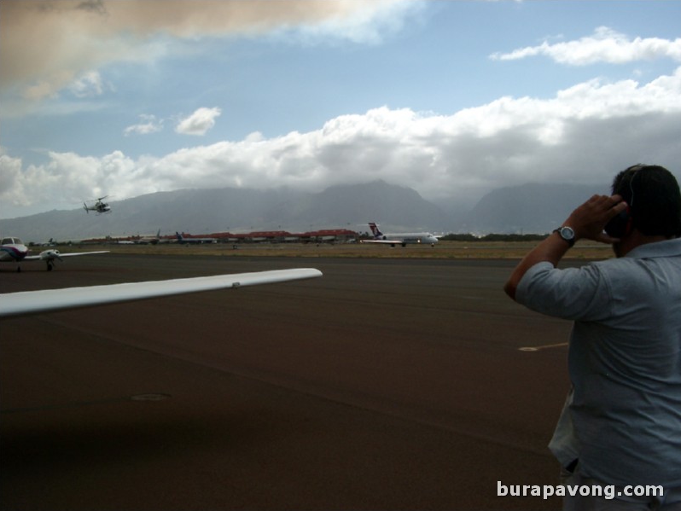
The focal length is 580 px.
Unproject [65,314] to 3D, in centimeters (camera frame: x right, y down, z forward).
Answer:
(-704, 151, 1488)

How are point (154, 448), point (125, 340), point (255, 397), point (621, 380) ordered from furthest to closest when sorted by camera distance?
point (125, 340)
point (255, 397)
point (154, 448)
point (621, 380)

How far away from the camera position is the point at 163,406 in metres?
6.58

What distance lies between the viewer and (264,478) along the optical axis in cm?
448

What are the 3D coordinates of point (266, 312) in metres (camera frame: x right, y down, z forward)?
(-1.90, 1.47, 14.97)

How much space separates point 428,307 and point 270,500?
446 inches

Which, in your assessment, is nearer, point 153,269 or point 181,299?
point 181,299

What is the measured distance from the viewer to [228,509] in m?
3.95

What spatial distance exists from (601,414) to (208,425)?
456cm

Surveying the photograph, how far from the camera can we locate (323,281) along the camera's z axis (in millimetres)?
24219

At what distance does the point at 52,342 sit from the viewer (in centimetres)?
1094

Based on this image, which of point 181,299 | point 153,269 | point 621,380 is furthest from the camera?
point 153,269

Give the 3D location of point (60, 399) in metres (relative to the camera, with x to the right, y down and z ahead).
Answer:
(-3.30, 1.70, 6.86)

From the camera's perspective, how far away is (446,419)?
584 cm

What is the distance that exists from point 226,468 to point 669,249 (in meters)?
3.79

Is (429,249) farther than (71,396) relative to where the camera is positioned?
Yes

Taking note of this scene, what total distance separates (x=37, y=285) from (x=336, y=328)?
16888 mm

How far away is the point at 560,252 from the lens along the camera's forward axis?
83.0 inches

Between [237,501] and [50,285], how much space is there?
884 inches

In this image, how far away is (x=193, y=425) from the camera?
5857 mm

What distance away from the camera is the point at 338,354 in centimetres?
931

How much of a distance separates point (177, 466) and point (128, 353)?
547cm

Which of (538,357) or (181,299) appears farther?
(181,299)
